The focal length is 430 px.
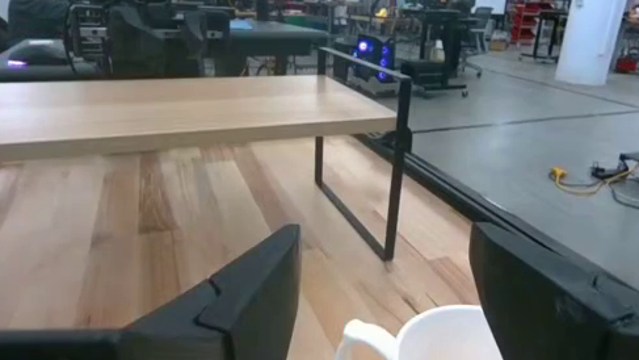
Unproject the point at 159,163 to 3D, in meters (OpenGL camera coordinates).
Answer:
(-0.228, 0.024, -0.619)

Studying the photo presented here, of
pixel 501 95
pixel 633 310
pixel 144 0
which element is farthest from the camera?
pixel 501 95

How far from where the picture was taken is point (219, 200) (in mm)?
524

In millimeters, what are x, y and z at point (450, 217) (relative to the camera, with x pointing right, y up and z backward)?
(157, -45, -501)

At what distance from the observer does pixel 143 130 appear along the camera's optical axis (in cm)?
29.8

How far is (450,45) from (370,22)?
85.6 centimetres

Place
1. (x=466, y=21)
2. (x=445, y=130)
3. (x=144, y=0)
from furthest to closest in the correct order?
(x=466, y=21)
(x=445, y=130)
(x=144, y=0)

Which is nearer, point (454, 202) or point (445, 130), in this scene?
point (454, 202)

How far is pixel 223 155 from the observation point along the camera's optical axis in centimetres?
65.3

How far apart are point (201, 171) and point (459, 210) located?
350mm

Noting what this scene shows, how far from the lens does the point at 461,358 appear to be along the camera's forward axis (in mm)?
224

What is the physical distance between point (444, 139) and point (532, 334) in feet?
11.211

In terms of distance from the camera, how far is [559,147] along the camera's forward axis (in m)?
3.260

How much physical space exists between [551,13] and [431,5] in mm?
1820

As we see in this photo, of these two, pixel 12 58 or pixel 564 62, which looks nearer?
pixel 12 58

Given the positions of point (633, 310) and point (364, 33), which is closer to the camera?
point (633, 310)

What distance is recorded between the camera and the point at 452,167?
286.9cm

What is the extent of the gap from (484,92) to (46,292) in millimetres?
4855

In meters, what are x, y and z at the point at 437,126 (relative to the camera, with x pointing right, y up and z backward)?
(1.016, 0.457, -3.585)

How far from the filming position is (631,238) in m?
2.106

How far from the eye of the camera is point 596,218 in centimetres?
229.2

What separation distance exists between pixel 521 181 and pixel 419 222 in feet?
8.201

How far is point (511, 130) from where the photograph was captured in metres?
3.594
